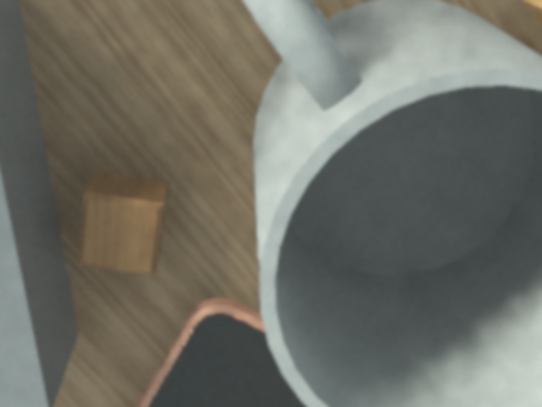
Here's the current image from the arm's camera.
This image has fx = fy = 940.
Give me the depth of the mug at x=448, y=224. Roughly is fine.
About 28 cm
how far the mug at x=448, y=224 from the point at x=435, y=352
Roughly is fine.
About 5 cm
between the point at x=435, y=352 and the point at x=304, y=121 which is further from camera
The point at x=435, y=352
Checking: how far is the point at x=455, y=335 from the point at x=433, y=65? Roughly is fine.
About 9 cm
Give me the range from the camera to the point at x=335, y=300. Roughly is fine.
About 26 cm
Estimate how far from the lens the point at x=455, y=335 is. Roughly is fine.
About 24 cm
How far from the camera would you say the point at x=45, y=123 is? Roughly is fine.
About 27 cm
